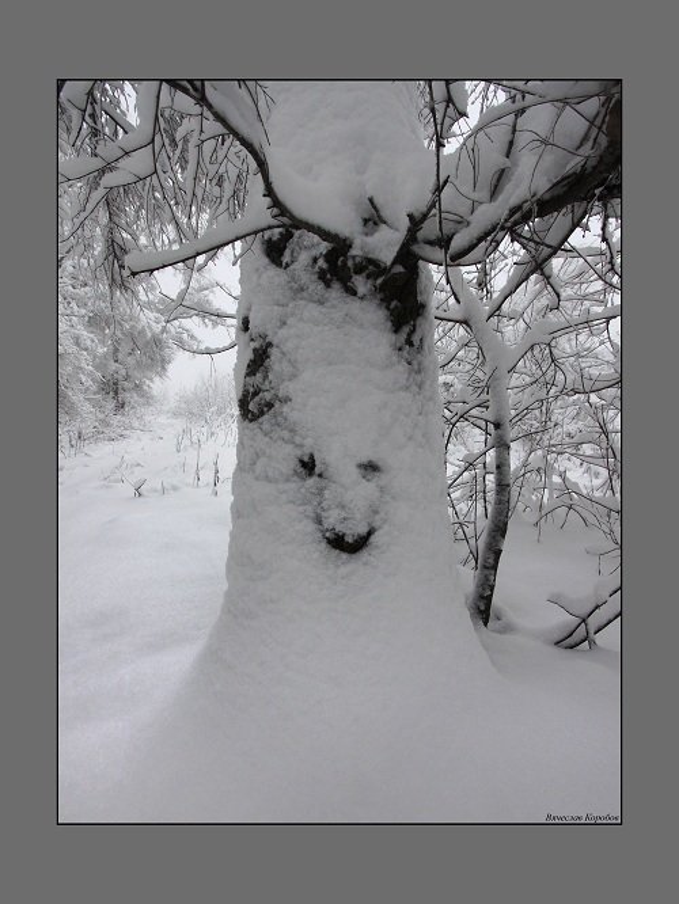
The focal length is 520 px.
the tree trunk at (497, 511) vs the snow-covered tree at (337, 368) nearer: The snow-covered tree.
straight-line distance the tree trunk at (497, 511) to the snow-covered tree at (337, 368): 0.86 metres.
